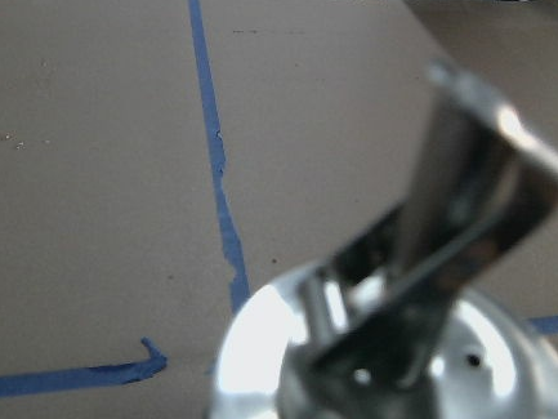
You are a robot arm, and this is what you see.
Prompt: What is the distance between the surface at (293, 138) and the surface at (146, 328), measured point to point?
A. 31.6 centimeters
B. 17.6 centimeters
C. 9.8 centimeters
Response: B. 17.6 centimeters

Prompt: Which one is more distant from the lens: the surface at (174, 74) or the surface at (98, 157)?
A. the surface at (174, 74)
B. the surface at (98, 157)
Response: A. the surface at (174, 74)

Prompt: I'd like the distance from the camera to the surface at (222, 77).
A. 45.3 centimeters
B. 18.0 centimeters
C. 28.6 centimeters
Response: A. 45.3 centimeters

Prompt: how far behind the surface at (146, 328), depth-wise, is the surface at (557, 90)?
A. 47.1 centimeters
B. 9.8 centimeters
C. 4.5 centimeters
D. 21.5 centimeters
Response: D. 21.5 centimeters

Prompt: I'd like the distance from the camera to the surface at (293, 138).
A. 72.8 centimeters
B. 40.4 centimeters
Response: B. 40.4 centimeters

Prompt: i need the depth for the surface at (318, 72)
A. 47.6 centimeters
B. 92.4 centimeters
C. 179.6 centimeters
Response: A. 47.6 centimeters

